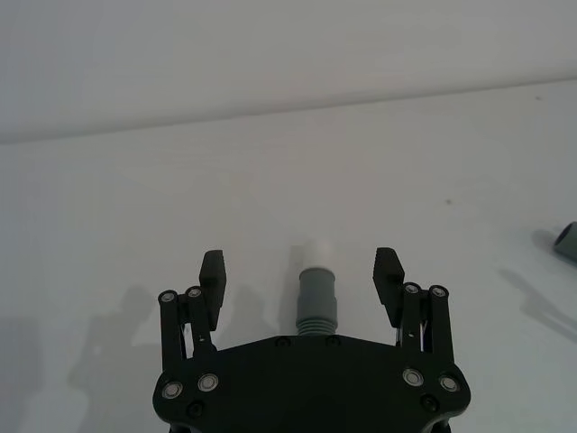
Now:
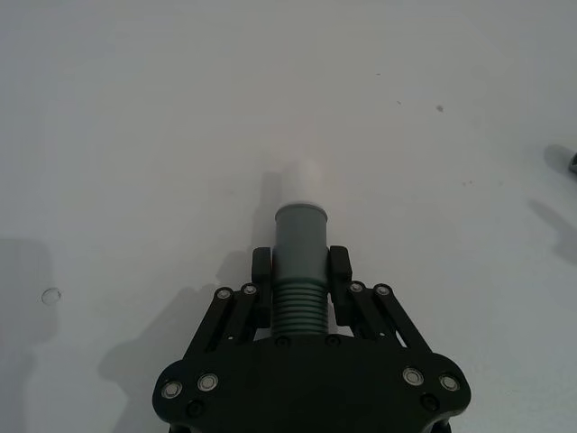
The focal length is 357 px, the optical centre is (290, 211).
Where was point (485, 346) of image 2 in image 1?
[489, 395]
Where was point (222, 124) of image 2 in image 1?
[289, 230]
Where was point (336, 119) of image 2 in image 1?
[370, 224]
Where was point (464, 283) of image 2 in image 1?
[472, 347]
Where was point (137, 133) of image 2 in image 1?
[232, 238]
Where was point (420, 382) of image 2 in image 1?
on the gripper
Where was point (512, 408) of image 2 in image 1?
out of view
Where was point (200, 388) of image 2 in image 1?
on the gripper
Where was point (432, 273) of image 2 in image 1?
hidden
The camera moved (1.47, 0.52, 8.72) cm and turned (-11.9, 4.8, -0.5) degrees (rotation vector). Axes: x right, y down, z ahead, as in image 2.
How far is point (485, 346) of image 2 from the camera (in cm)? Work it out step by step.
Same point in image 1: (489, 395)
Lens distortion: small
Without the rotation = (489, 395) rotated by (11.9, -4.8, 0.5) degrees = (437, 305)
Disparity in x = 437 - 485 = -48 px
Pixels from centre = 437 - 290 = 147 px
Depth = (focal length * move right - pixels from centre * move ahead) / disparity = (357 * 1.47 - 147 * 8.72) / (-48) = (524.79 - 1281.84) / (-48) = -757.05 / (-48) = 15.8 cm
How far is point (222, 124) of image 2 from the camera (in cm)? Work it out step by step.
Same point in image 1: (289, 230)
Lens distortion: small
Without the rotation = (289, 230) rotated by (11.9, -4.8, 0.5) degrees = (259, 155)
Disparity in x = 259 - 222 = 37 px
Pixels from centre = 259 - 290 = -31 px
Depth = (focal length * move right - pixels from centre * move ahead) / disparity = (357 * 1.47 - (-31) * 8.72) / 37 = (524.79 - (-270.32)) / 37 = 795.11 / 37 = 21.5 cm
